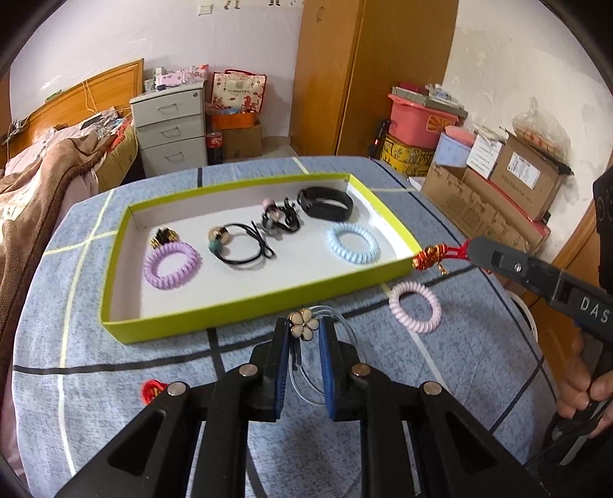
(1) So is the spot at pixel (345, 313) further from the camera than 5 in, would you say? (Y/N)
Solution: Y.
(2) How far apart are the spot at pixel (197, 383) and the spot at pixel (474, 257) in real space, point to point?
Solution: Roughly 7.9 in.
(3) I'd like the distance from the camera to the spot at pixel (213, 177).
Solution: Roughly 12.0 in.
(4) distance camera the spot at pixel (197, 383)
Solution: Roughly 5.3 in.
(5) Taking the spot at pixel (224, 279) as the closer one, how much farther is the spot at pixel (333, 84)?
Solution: Roughly 25.9 in.
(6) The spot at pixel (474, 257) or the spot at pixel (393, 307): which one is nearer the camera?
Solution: The spot at pixel (474, 257).
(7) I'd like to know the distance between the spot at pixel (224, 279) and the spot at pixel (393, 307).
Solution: Roughly 5.8 in.
